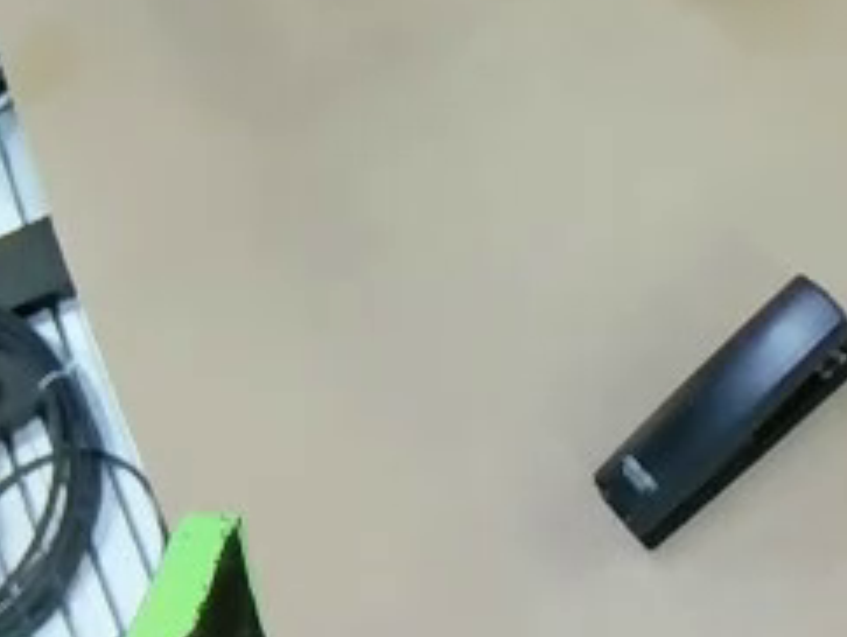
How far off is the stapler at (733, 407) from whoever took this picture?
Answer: The stapler at (733, 407) sits about 45.8 centimetres away.
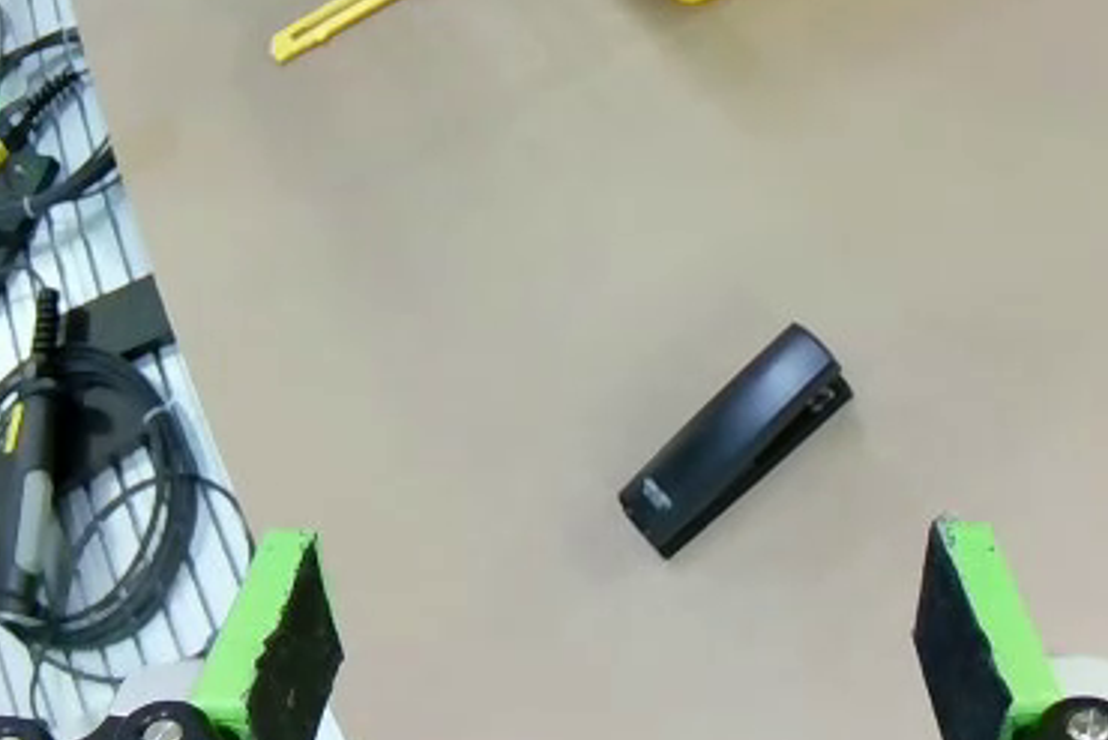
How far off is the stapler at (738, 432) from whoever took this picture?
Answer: The stapler at (738, 432) sits about 45.9 centimetres away.
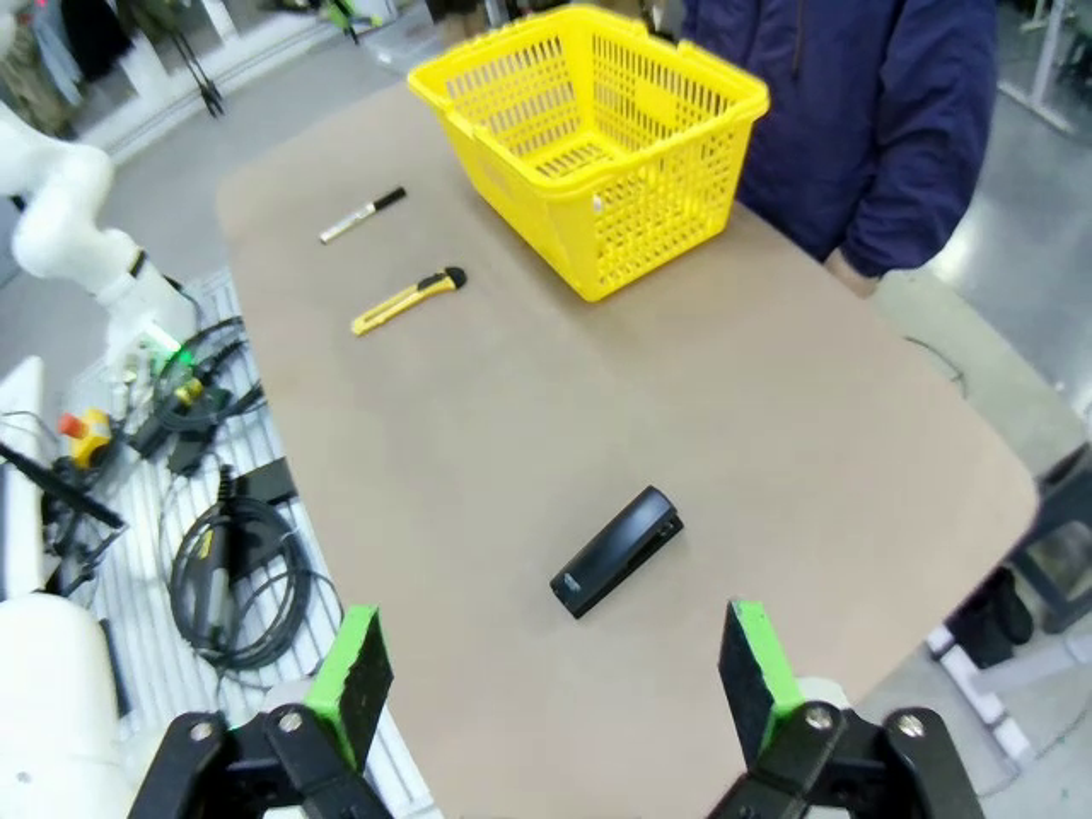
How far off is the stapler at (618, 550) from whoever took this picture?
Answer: The stapler at (618, 550) sits about 45.9 centimetres away.
